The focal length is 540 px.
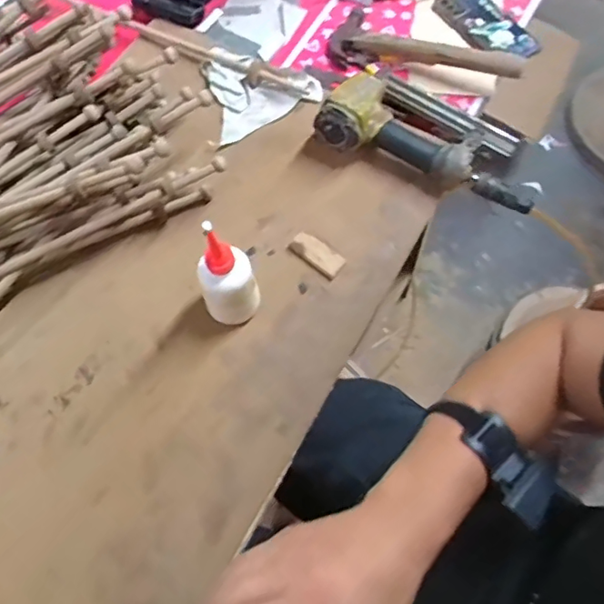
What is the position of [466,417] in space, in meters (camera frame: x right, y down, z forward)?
(0.127, 0.089, 0.417)

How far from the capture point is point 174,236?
0.660 metres

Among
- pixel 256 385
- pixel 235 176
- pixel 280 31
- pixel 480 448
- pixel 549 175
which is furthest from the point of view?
pixel 549 175

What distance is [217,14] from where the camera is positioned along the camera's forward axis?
0.785 m

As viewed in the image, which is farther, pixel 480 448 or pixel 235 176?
pixel 235 176

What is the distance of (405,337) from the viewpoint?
47.97 inches

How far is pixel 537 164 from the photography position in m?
1.234

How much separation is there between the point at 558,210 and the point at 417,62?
2.372 ft

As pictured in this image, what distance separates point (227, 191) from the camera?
0.671 m

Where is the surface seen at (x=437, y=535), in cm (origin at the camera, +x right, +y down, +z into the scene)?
(9.3, 15.9, 36.7)

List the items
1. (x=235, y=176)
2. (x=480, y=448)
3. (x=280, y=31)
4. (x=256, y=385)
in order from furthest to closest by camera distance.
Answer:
1. (x=280, y=31)
2. (x=235, y=176)
3. (x=256, y=385)
4. (x=480, y=448)

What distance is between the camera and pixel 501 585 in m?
0.417

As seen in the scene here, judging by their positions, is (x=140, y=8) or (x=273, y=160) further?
(x=140, y=8)

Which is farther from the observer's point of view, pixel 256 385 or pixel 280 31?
pixel 280 31

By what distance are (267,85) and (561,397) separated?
1.749 ft

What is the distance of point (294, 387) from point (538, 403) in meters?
0.250

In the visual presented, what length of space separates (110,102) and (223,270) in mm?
301

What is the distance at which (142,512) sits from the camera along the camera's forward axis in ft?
1.779

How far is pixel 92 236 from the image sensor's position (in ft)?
2.087

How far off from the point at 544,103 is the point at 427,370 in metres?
0.703

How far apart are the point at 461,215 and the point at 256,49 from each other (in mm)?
696

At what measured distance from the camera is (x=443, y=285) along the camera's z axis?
1.256 m

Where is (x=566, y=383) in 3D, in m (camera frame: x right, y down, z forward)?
(0.213, 0.066, 0.435)
